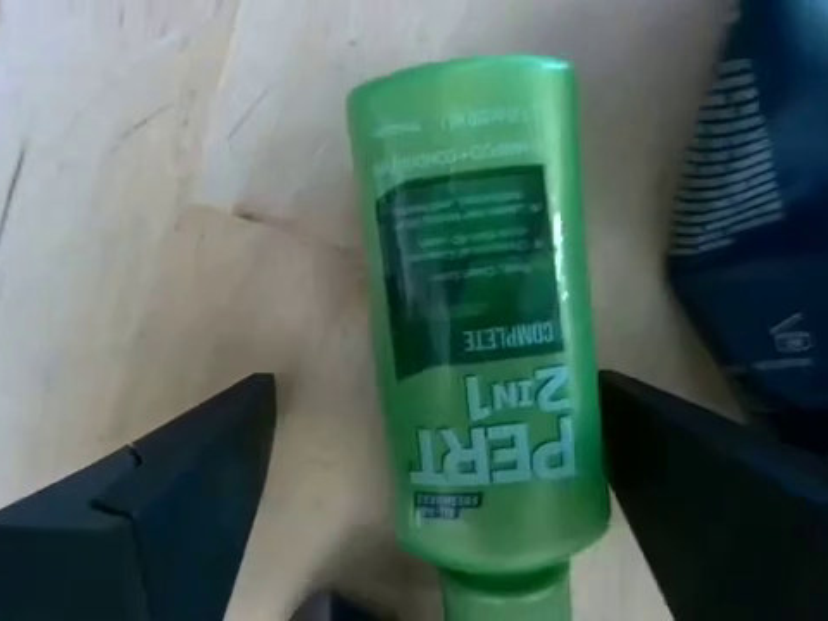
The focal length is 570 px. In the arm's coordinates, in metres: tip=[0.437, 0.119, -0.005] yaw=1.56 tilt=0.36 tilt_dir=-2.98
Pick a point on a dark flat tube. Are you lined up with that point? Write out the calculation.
Dark flat tube: pixel (827, 206)
Spot straight below the gripper: (446, 407)
Offset right in the image ~ 0.059 m
Offset up in the image ~ 0.036 m
Image right, in the arm's axes = (cos(yaw), sin(yaw)) = (cos(1.56), sin(1.56)) = (0.011, 1.000)
Image up, in the arm's axes = (-sin(yaw), cos(yaw)) = (-1.000, 0.011)
Move = offset right * image right + offset up * image up = 0.059 * (0.011, 1.000) + 0.036 * (-1.000, 0.011) = (-0.035, 0.059) m
New position = tip + move = (0.437, 0.119) + (-0.035, 0.059) = (0.402, 0.178) m
Length of the move = sqrt((-0.035)**2 + 0.059**2) = 0.069 m
Lined up (within 0.02 m)? 0.069 >= 0.02, so no
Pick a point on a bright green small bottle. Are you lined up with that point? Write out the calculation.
Bright green small bottle: pixel (482, 295)
Spot straight below the gripper: (446, 407)
Offset right in the image ~ 0.005 m
Offset up in the image ~ 0.021 m
Image right, in the arm's axes = (cos(yaw), sin(yaw)) = (cos(1.56), sin(1.56)) = (0.011, 1.000)
Image up, in the arm's axes = (-sin(yaw), cos(yaw)) = (-1.000, 0.011)
Move = offset right * image right + offset up * image up = 0.005 * (0.011, 1.000) + 0.021 * (-1.000, 0.011) = (-0.021, 0.005) m
New position = tip + move = (0.437, 0.119) + (-0.021, 0.005) = (0.416, 0.124) m
Length of the move = sqrt((-0.021)**2 + 0.005**2) = 0.022 m
Lined up (within 0.02 m)? 0.022 >= 0.02, so no
